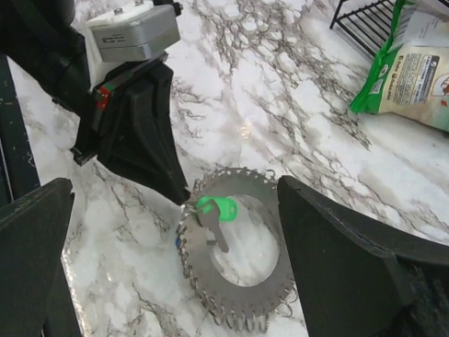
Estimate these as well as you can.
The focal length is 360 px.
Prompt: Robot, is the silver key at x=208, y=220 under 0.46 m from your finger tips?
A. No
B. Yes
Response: B. Yes

